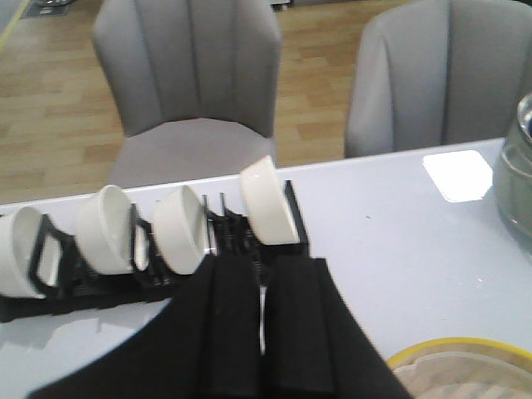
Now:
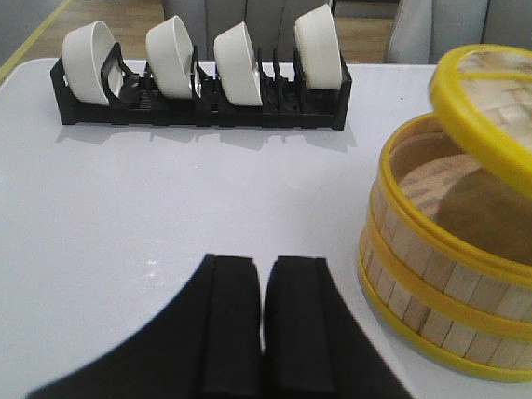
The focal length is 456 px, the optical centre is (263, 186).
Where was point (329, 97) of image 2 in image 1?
[287, 245]
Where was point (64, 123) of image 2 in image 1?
[1, 321]
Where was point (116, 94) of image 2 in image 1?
[52, 280]
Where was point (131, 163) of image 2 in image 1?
hidden
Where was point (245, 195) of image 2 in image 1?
out of view
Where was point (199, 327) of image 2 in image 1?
on the gripper
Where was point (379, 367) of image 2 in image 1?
on the gripper
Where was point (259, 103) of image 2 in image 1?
hidden
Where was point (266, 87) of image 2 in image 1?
[218, 232]
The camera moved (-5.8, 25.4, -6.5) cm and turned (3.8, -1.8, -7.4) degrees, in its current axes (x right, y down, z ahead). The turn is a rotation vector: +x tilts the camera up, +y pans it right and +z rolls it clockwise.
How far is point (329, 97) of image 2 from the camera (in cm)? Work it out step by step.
Same point in image 1: (287, 245)
Lens distortion: small
With the camera's turn undone = (287, 245) rotated by (-3.8, 1.8, 7.4) degrees = (292, 280)
Disparity in y = 280 - 97 = 183 px
Pixels from centre = 280 - 186 = 94 px
Depth = (focal length * move down - pixels from centre * move ahead) / disparity = (456 * 25.4 - 94 * (-6.5)) / 183 = (11582.4 - (-611)) / 183 = 12193.4 / 183 = 66.6 cm
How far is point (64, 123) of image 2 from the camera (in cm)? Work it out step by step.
Same point in image 1: (1, 321)
Lens distortion: small
With the camera's turn undone = (1, 321) rotated by (-3.8, 1.8, 7.4) degrees = (-2, 317)
Disparity in y = 317 - 123 = 194 px
Pixels from centre = 317 - 186 = 131 px
Depth = (focal length * move down - pixels from centre * move ahead) / disparity = (456 * 25.4 - 131 * (-6.5)) / 194 = (11582.4 - (-851.5)) / 194 = 12433.9 / 194 = 64.1 cm
